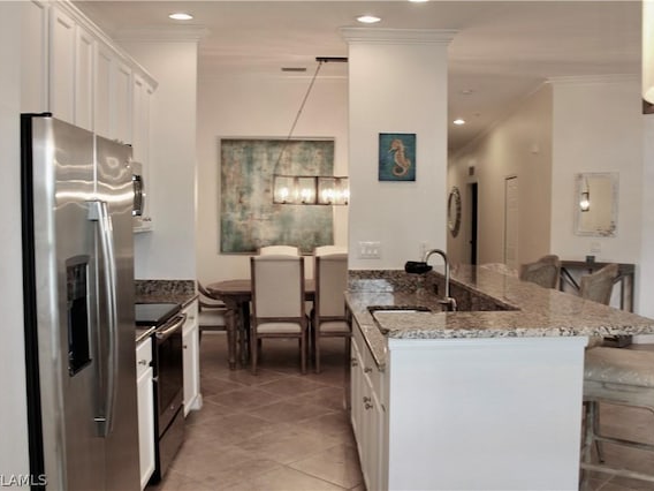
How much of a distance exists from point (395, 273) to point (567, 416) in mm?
2442

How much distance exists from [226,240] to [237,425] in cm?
316

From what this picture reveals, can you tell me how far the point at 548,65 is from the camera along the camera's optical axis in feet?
18.6

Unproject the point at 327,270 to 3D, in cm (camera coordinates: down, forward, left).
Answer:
(22, 547, -1)

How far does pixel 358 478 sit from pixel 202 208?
14.1 feet

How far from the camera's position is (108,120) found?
338cm

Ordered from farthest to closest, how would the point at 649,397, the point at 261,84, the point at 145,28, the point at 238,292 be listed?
the point at 261,84, the point at 238,292, the point at 145,28, the point at 649,397

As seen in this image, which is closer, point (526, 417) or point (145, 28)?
point (526, 417)

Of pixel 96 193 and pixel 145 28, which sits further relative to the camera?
pixel 145 28

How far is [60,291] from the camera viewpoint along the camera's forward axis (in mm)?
1915

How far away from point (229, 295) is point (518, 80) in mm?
3677

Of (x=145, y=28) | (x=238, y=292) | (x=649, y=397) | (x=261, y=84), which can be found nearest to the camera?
(x=649, y=397)

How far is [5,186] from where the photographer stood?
180 cm

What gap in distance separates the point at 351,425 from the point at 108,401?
209cm

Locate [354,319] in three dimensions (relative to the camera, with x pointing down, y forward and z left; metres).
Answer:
(0.43, 3.54, -0.16)

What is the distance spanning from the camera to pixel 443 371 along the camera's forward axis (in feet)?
7.00

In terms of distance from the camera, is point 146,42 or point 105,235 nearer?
point 105,235

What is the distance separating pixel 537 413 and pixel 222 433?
7.87 feet

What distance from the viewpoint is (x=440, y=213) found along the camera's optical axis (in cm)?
457

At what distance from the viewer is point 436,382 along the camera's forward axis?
84.1 inches

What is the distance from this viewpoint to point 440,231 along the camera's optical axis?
4573mm

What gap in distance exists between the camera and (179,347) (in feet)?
11.6

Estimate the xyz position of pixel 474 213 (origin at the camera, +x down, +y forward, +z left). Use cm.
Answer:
(-61, 1189, -287)
